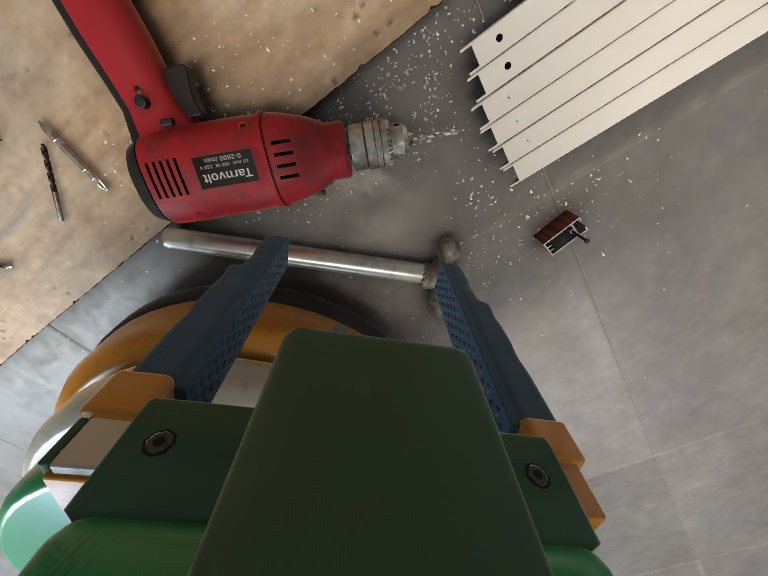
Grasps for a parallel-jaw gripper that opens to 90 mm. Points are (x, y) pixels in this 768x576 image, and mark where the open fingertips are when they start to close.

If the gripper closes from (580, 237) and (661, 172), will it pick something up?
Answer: No

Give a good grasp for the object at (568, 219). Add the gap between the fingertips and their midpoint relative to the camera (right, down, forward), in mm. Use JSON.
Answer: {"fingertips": [[527, 262], [601, 206]], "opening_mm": 84, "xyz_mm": [182, -53, 316]}

